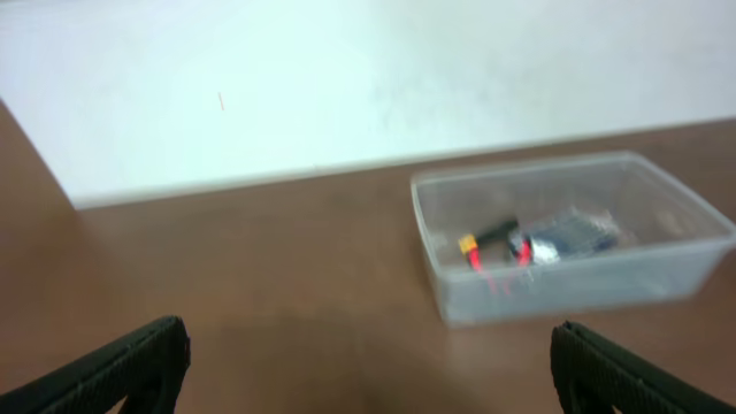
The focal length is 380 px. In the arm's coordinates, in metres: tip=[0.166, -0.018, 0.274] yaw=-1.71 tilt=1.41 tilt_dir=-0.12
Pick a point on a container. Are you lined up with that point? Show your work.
Container: at (656, 269)
Where the gripper would land if it went straight down: below the image
Gap right in the image ≈ 0.276 m
Gap up in the image ≈ 0.215 m
Image right, in the arm's axes = (cos(yaw), sin(yaw)) = (cos(-1.71), sin(-1.71)) = (-0.139, -0.990)
Image up, in the arm's axes = (-sin(yaw), cos(yaw)) = (0.990, -0.139)
Move = gap right · image right + gap up · image up = 0.276 · (-0.139, -0.990) + 0.215 · (0.990, -0.139) = (0.174, -0.303) m
New position = tip + move = (0.166, -0.018) + (0.174, -0.303) = (0.340, -0.321) m
Length of the move = √(0.174² + (-0.303)²) = 0.349 m
Lined up (within 0.02 m)? 0.349 ≥ 0.02, so no
